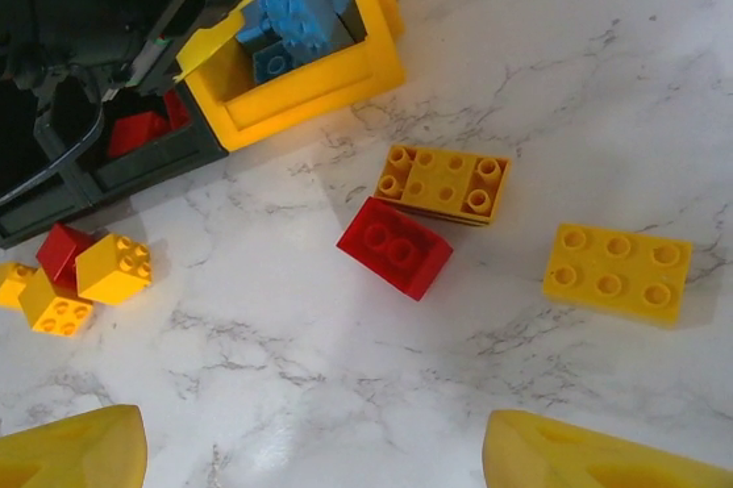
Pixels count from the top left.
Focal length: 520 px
If someone said the red lego at x=404, y=251 is to the right of the blue lego at x=273, y=61 in this photo, would they be wrong?
a. yes b. no
Answer: b
Reading the picture like a line of English text, which of the yellow lego at x=606, y=270 or the blue lego at x=273, y=61 would you reach first?
a. the yellow lego b. the blue lego
Answer: b
For the blue lego at x=273, y=61 and the yellow lego at x=606, y=270 to be equally far from the camera by moving only the blue lego at x=273, y=61, should the blue lego at x=273, y=61 go away from the camera or toward the camera?
a. toward the camera b. away from the camera
Answer: a
The arm must reach the yellow lego at x=606, y=270, starting from the red lego at x=404, y=251; which direction across the image is that, right or left?
a. left b. right
Answer: b
Using a heat-style depth colormap where near is light and far is dark, would the blue lego at x=273, y=61 or the yellow lego at x=606, y=270 be the lighter patch? Pick the yellow lego at x=606, y=270 or the blue lego at x=273, y=61.
a. the yellow lego b. the blue lego
Answer: a
